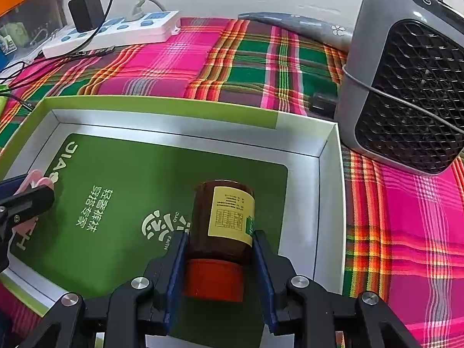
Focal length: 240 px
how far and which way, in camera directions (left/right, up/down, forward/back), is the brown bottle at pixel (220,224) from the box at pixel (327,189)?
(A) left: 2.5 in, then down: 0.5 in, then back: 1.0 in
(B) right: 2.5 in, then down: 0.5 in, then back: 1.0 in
A
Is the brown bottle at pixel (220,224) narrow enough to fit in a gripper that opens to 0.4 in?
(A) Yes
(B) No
B
